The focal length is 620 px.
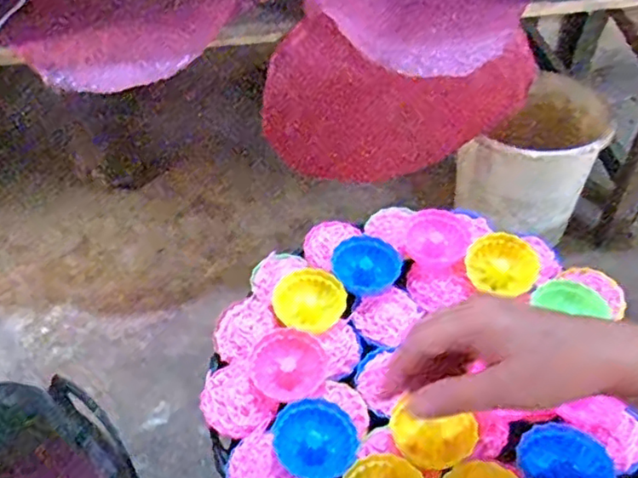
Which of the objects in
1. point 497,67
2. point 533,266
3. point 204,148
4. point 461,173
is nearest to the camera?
point 533,266

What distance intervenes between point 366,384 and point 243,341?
10.9cm

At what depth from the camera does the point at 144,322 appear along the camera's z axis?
3.482 feet

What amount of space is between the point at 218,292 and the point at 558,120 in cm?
66.4

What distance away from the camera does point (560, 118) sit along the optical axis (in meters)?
1.098

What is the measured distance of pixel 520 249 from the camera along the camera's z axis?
1.838 ft

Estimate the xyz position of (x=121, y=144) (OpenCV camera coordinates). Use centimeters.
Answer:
(-40.4, -19.4, 125.1)

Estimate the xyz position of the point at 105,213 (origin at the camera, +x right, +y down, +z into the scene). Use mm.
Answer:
(-441, -52, 1263)

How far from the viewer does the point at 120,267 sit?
1.158 meters

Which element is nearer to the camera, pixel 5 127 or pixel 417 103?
pixel 417 103

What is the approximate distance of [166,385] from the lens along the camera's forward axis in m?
0.966

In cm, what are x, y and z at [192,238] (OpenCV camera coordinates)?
(-24.2, -0.1, 118.1)

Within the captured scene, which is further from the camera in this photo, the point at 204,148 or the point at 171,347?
the point at 204,148

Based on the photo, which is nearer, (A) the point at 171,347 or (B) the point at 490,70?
(B) the point at 490,70

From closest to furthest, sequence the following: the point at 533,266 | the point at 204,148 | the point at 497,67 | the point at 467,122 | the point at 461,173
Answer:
1. the point at 533,266
2. the point at 497,67
3. the point at 467,122
4. the point at 461,173
5. the point at 204,148

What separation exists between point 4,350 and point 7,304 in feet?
0.262

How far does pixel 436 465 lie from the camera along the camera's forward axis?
1.495 ft

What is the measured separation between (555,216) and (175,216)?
28.22 inches

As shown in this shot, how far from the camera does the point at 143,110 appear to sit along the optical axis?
3.975 ft

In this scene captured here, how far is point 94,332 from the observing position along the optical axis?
3.409 feet

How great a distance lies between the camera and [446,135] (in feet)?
3.199

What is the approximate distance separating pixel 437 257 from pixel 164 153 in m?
0.825

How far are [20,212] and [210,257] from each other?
478mm
